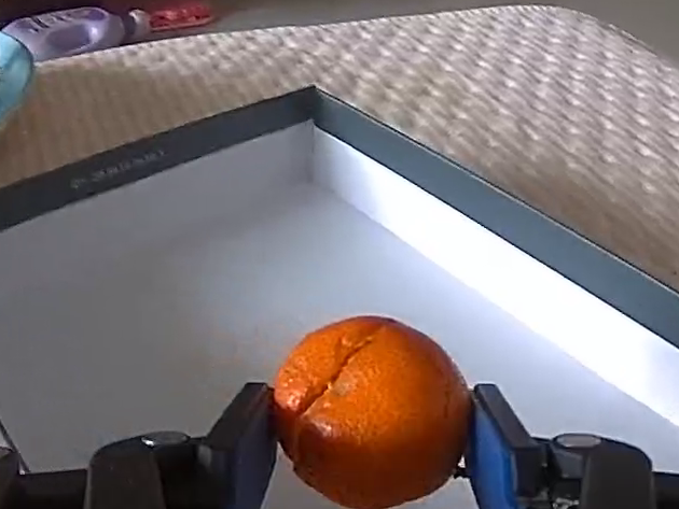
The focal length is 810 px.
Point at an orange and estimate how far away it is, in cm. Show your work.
Position in the image: (371, 403)
Edges: (282, 443), (463, 380)
Apparent size = √((463 - 282)² + (443 - 380)²) = 192 px
Actual size ≈ 3.5 cm
Distance = focal length × actual size / apparent size = 810 × 3.5 / 192 = 14.8 cm
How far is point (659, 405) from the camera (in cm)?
24.2
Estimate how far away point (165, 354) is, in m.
0.246
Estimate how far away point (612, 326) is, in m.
0.255
